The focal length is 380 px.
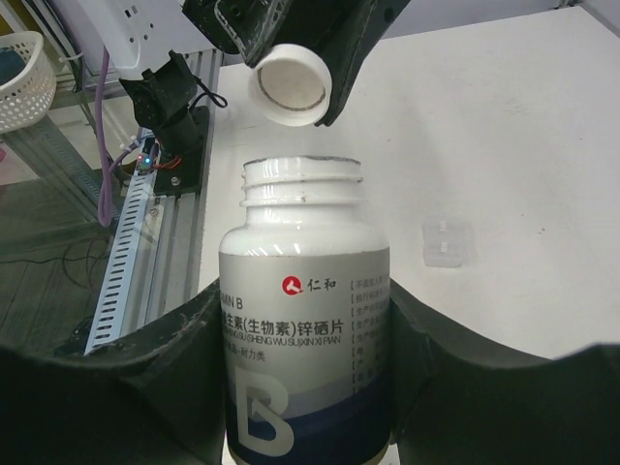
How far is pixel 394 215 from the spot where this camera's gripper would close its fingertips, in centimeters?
34.4

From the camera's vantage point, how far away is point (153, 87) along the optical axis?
1.570 feet

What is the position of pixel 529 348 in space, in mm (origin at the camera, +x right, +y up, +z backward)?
(210, -109, -360)

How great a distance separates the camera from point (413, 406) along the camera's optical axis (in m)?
0.091

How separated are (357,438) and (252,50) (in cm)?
15.5

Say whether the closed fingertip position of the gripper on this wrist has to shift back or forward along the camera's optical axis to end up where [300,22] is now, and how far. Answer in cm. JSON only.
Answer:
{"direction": "forward", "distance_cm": 4.0}

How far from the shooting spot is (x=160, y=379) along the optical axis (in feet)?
0.219

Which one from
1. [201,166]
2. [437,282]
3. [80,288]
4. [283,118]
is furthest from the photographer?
[201,166]

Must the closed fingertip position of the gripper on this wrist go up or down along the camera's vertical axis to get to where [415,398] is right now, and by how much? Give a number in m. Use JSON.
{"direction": "down", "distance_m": 0.021}

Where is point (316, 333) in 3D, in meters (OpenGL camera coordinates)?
(0.001, -0.024, -0.091)

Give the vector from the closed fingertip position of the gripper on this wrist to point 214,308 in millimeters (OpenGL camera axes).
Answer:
(-26, -3, 44)

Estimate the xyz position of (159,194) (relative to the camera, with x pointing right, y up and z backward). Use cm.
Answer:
(-22.3, 6.0, -55.1)

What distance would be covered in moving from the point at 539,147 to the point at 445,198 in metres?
0.162

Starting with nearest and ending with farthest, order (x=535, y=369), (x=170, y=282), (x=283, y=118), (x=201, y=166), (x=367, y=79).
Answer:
(x=535, y=369), (x=283, y=118), (x=170, y=282), (x=201, y=166), (x=367, y=79)

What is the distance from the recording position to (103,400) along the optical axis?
51mm

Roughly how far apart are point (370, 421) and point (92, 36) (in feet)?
2.959

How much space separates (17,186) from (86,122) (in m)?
0.212

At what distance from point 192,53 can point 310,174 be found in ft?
2.730

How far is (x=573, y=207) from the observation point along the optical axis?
447mm

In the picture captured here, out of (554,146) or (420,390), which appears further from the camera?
(554,146)

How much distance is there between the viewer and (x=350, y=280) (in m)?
0.094

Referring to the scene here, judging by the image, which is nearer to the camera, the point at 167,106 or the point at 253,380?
the point at 253,380

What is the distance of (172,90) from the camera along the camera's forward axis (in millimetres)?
504

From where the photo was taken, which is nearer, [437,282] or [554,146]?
[437,282]

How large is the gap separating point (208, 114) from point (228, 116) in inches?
1.34

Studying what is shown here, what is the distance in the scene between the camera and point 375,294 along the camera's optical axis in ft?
0.328

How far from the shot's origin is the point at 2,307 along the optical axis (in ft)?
1.632
